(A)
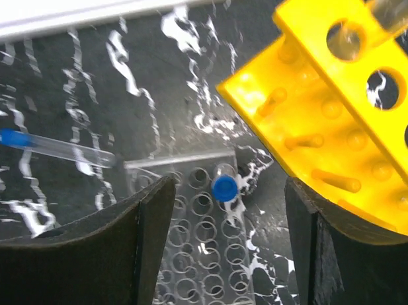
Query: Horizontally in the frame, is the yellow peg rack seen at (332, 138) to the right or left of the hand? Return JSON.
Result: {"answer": "right"}
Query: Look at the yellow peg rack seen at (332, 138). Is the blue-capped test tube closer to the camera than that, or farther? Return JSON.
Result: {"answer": "closer"}
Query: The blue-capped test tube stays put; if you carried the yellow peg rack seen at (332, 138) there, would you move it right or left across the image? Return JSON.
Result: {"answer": "left"}
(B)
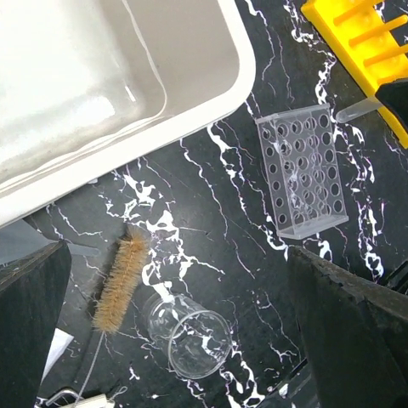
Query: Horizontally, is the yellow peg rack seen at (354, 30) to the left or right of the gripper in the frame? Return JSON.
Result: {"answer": "right"}
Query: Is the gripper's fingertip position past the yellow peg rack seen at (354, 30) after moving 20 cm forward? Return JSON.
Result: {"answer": false}
